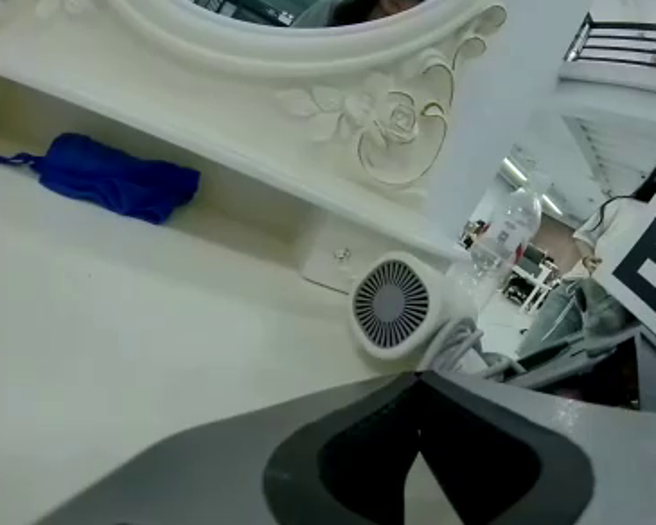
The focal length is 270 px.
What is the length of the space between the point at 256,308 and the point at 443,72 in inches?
13.48

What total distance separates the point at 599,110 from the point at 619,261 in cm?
292.6

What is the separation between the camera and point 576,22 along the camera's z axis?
0.271 meters

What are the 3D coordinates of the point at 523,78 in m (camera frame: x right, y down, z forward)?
(0.318, -0.325, 0.324)

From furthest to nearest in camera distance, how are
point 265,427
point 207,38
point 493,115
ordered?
point 493,115 → point 207,38 → point 265,427

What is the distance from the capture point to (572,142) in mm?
2255

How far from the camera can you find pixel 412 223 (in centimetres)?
30.8

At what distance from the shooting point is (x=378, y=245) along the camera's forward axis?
258 mm

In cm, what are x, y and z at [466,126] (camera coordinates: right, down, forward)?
(20.4, -21.3, 35.0)

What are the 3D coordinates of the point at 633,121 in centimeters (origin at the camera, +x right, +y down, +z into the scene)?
(248.0, -121.0, 115.6)

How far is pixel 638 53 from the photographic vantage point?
1.053 meters

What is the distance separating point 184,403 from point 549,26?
67.6 cm

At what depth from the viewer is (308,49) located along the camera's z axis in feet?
0.790

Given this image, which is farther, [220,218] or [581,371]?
[220,218]

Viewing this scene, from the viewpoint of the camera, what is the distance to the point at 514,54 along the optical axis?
0.964 feet

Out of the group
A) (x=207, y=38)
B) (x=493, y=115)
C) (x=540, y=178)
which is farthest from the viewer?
(x=493, y=115)

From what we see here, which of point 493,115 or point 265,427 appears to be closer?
point 265,427

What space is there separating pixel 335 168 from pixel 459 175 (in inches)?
8.68

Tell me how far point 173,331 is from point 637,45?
12.691 feet

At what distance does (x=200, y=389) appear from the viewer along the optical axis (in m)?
0.139

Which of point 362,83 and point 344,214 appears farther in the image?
point 362,83

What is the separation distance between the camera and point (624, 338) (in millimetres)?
69

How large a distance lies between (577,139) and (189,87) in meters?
3.712
